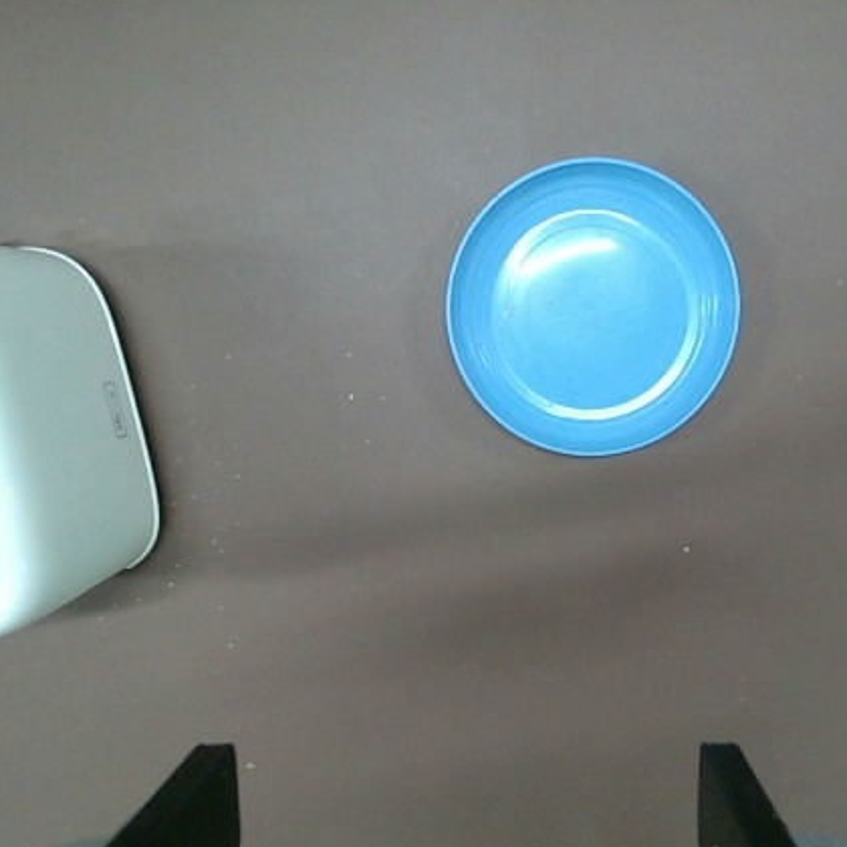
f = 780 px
If the gripper moved right, as seen from its wrist camera, would that carry it toward the toaster?
no

Would the toaster be cut away before the middle if you cropped the photo bit by bit from its left side?
yes

